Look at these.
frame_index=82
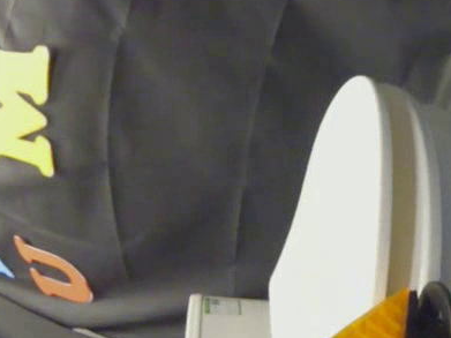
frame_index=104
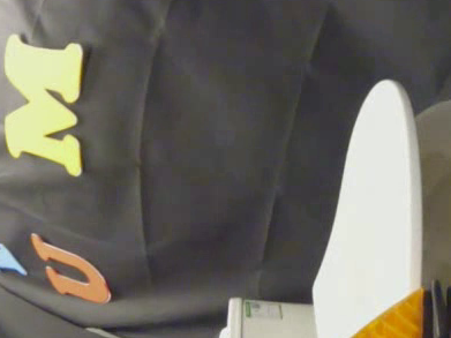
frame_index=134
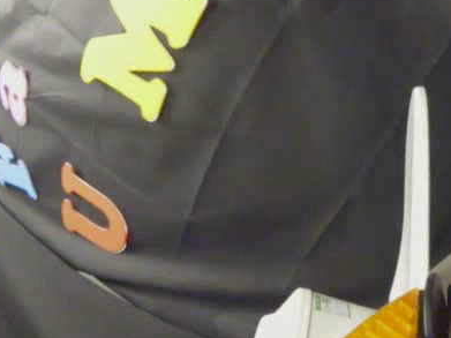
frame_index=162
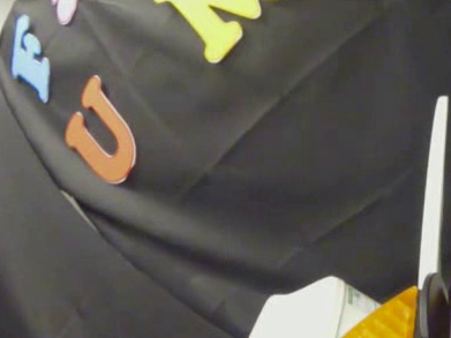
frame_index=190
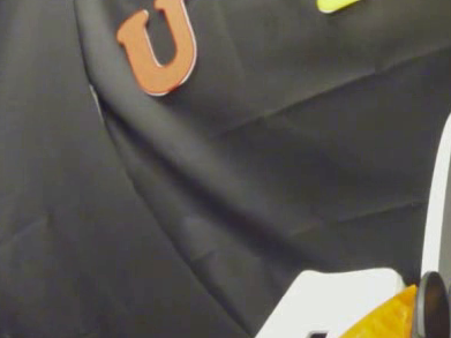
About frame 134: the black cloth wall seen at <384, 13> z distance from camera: 77.1 centimeters
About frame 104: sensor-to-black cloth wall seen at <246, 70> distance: 92.4 centimeters
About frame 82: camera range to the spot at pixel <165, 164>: 106.9 centimeters
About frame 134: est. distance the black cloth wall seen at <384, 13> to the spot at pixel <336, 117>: 32.8 centimeters
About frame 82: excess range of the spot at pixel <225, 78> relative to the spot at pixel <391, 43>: 13.2 centimeters
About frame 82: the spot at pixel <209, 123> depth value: 100.0 centimeters
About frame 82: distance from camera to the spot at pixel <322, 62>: 89.3 centimeters
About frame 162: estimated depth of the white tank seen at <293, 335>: 51.3 centimeters
